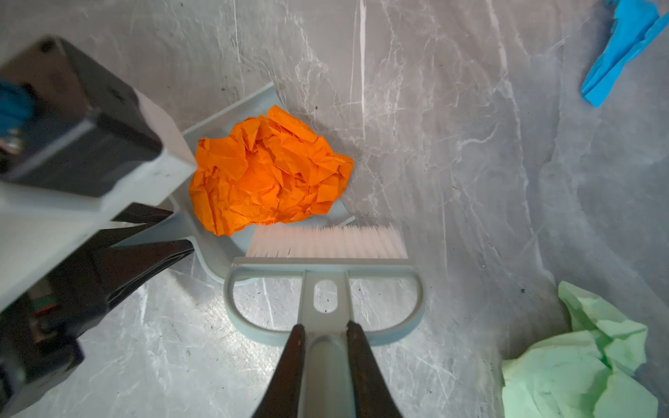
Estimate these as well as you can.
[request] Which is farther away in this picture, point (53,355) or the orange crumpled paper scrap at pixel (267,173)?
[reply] The orange crumpled paper scrap at pixel (267,173) sits farther back.
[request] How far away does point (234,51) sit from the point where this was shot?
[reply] Maybe 0.217 meters.
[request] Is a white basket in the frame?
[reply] No
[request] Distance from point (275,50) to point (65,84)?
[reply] Roughly 0.185 meters.
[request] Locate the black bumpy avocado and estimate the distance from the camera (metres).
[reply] I don't see any black bumpy avocado in this image.
